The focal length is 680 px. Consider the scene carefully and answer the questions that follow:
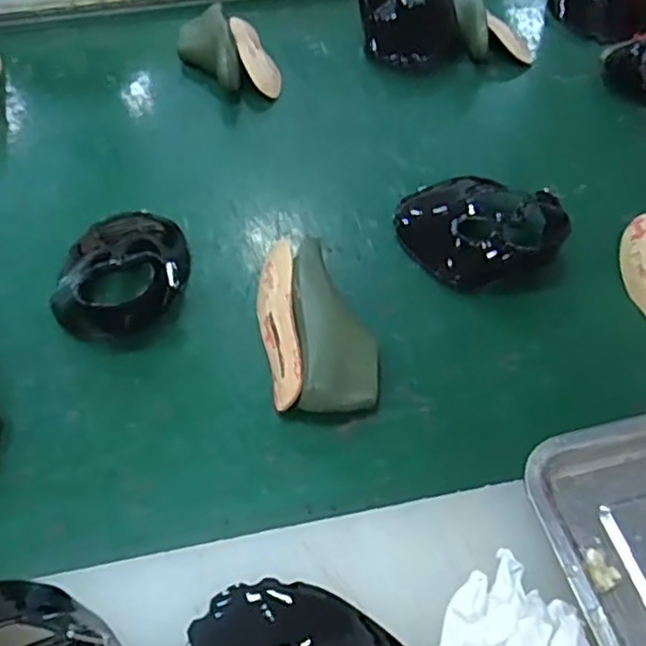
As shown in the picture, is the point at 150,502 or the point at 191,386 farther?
the point at 191,386

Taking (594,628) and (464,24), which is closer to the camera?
(594,628)

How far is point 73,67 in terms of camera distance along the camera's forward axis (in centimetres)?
95.3

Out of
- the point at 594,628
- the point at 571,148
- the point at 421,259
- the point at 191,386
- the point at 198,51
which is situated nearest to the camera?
the point at 594,628

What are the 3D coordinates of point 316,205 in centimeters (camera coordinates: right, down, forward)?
(-0.8, -13.3, 76.9)

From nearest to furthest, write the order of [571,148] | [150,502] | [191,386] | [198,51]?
1. [150,502]
2. [191,386]
3. [571,148]
4. [198,51]

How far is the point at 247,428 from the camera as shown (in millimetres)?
597

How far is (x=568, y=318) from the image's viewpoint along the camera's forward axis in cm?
67.6

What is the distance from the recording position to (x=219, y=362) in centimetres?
64.6

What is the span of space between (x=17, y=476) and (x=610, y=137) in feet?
2.47

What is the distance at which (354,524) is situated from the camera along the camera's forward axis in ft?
1.62

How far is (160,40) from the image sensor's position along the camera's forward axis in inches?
38.36

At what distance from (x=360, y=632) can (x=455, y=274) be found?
36.0 cm

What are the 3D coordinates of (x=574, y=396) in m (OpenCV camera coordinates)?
(0.230, 0.067, 0.620)

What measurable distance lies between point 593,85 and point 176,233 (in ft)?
1.93

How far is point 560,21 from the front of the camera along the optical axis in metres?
1.03

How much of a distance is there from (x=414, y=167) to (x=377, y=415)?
0.35 metres

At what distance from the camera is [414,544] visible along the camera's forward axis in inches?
18.99

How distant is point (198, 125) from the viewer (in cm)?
86.7

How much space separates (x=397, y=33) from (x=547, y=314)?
487 millimetres

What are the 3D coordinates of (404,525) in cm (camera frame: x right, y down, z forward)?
(5.9, 14.8, 49.2)

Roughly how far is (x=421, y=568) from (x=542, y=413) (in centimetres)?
20.8

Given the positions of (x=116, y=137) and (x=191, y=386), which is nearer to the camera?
(x=191, y=386)
